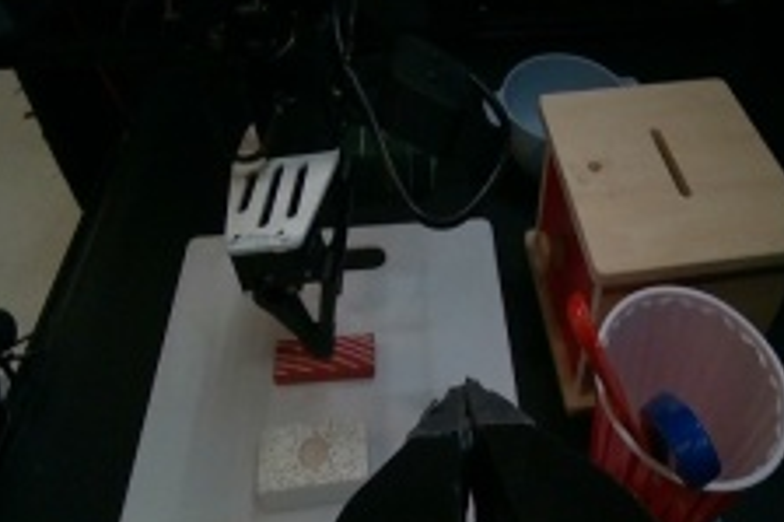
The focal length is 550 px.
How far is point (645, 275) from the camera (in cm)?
33.3
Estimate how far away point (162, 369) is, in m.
0.431
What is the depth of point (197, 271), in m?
0.489
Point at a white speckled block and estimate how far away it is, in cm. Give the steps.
Location: (299, 464)
Edge pixels: (261, 469), (366, 460)
Size in pixels = √((366 − 261)² + (469 − 460)²) = 105 px
Physical size ≈ 6.9 cm
Depth = focal length × physical size ÷ size in pixels = 550 × 6.9 ÷ 105 = 36.1 cm
